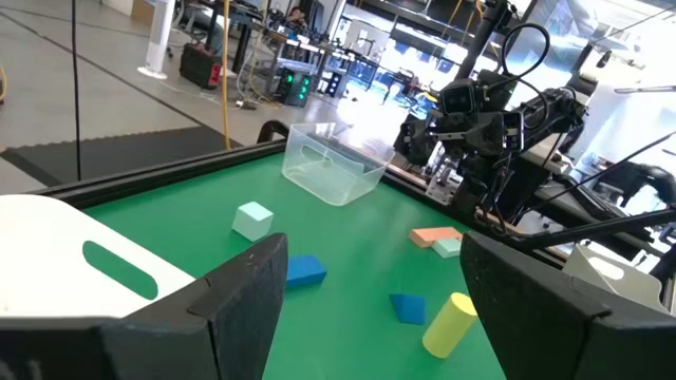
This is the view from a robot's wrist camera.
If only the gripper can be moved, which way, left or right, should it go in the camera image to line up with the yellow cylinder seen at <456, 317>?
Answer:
right
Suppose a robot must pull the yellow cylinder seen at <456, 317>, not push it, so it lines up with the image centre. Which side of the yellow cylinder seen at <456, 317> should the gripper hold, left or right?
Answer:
left
